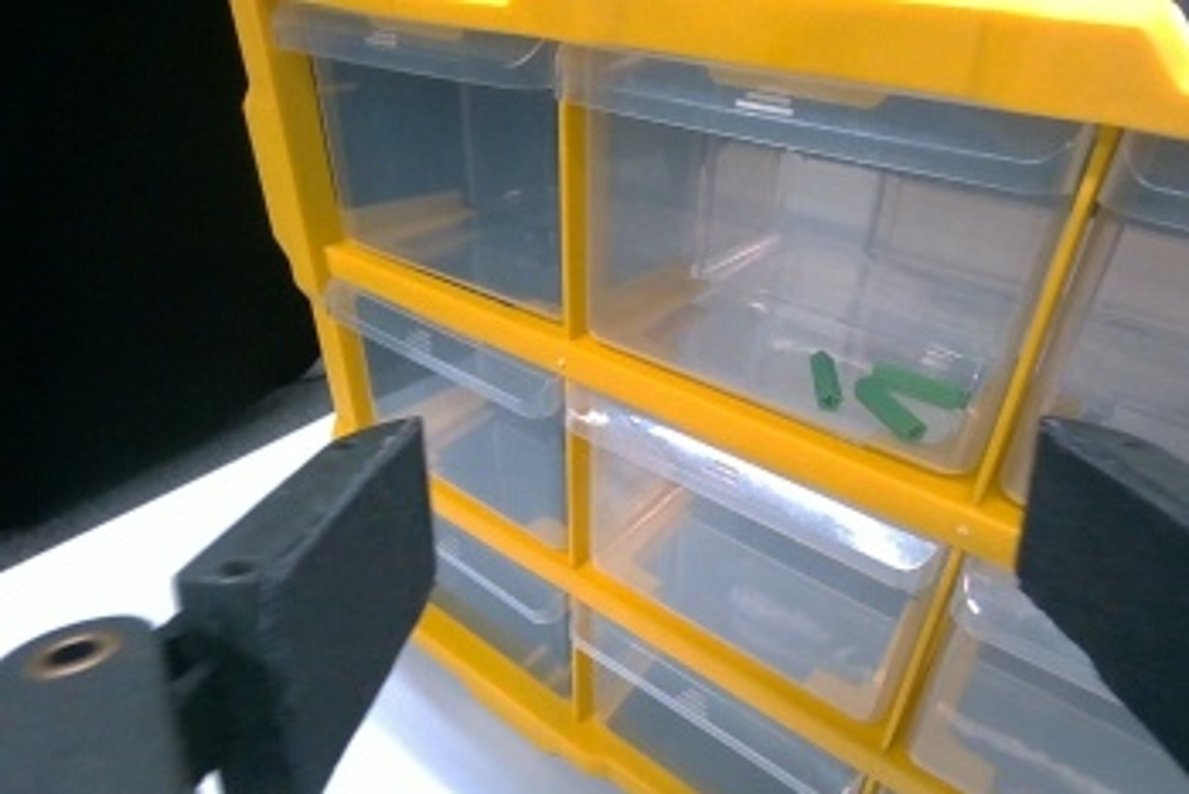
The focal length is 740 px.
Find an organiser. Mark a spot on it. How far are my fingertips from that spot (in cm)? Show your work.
Where the fingertips would meet: at (720, 451), depth ≈ 11.2 cm
Organiser: at (788, 570), depth ≈ 21.4 cm
Ahead = object depth - fingertip depth = 21.4 - 11.2 = 10.2 cm
Right of the fingertips ≈ 2.8 cm
Down from the fingertips ≈ 4.0 cm
Total distance = √(ahead² + right² + down²) = √(10.2² + 2.8² + 4.0²) = 11.3 cm
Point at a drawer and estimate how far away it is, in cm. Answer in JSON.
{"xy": [826, 219], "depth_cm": 16.3}
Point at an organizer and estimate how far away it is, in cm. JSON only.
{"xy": [1027, 734], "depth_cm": 18.6}
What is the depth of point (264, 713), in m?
0.07
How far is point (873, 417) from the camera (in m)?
0.18
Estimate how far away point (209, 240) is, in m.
1.23
